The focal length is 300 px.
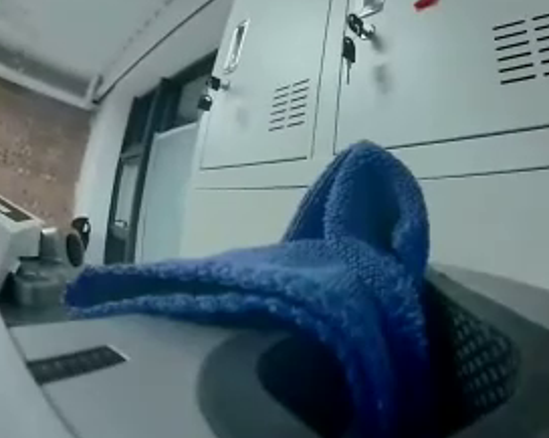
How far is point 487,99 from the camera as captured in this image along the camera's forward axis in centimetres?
18.7

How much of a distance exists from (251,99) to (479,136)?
0.34m

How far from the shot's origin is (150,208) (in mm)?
2972

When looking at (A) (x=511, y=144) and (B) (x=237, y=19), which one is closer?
(A) (x=511, y=144)

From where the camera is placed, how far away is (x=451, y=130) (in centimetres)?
21.3

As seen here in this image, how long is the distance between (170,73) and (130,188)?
121.7 cm

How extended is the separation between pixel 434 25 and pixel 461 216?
0.19m

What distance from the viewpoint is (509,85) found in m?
0.17

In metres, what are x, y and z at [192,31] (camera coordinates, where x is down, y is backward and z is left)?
(-1.373, -2.194, 0.735)

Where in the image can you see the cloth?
[340,293]

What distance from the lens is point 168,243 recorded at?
8.587 feet

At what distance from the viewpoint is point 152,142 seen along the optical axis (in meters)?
3.15

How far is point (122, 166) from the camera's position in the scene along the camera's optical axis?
360.8 centimetres

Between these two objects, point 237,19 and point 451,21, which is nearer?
point 451,21

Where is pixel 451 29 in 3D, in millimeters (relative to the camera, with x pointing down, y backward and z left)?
(-170, -208, -154)

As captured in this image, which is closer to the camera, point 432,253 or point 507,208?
point 507,208

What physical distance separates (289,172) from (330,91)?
0.10 m

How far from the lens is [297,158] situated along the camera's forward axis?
355 millimetres
